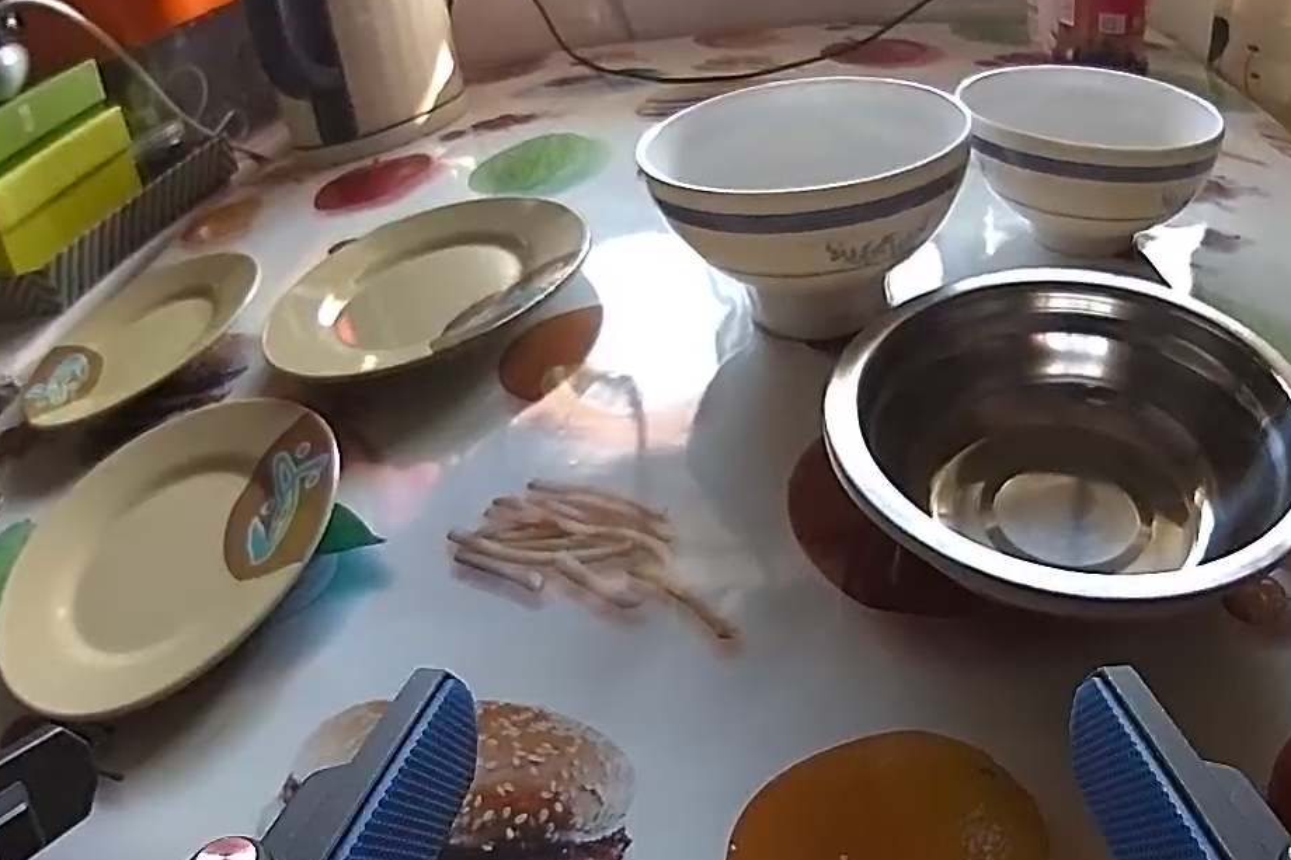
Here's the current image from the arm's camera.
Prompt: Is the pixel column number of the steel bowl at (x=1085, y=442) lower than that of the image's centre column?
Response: No.

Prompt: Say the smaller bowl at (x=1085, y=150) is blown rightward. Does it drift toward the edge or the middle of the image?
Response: The edge.

